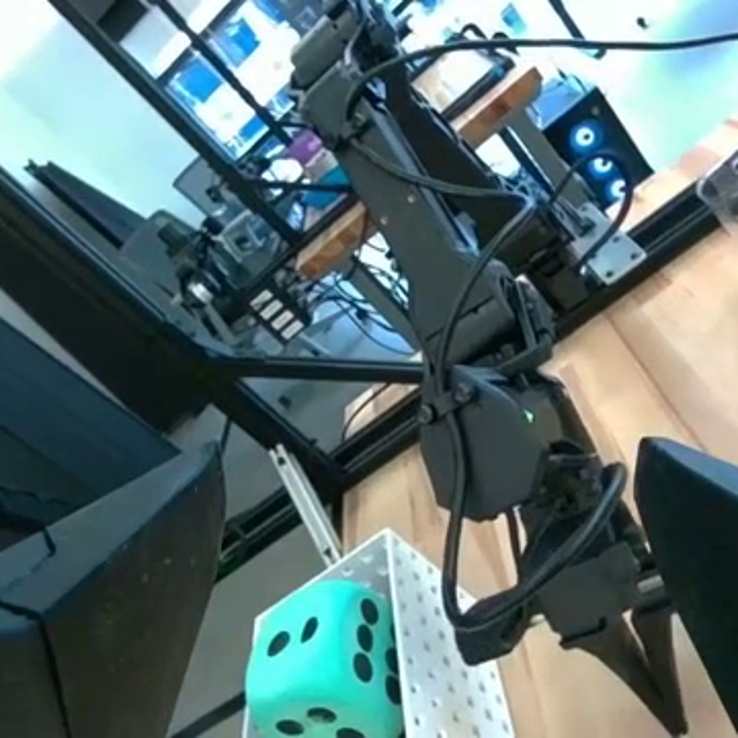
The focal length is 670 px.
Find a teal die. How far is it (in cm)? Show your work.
Pixel: (324, 659)
Edge pixels: (251, 659), (396, 659)
Size in the image = 396 − 251 = 145 px
Physical size ≈ 9.0 cm
Distance = focal length × physical size ÷ size in the image = 670 × 9.0 ÷ 145 = 41.6 cm
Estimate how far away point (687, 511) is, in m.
0.091
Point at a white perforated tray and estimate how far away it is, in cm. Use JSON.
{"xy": [441, 706], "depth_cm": 39.9}
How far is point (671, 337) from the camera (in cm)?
61.2
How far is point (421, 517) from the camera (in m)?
0.686
